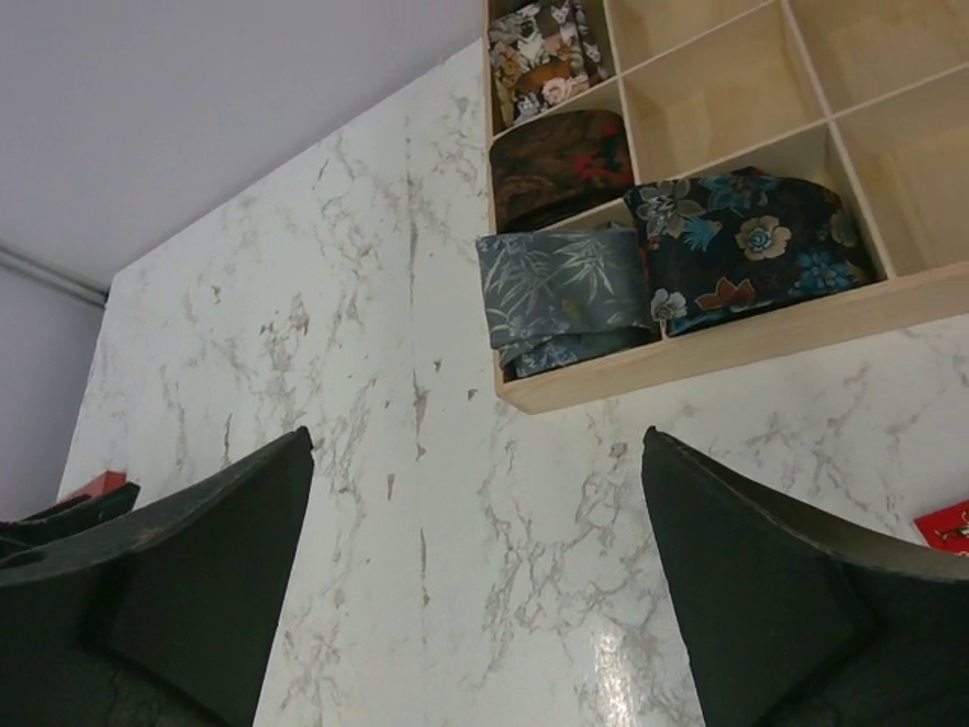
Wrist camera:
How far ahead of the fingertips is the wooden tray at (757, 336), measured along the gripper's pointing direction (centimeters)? 14 cm
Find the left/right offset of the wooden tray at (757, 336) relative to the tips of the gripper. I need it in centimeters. 15 cm to the right
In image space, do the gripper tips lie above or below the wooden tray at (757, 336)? below
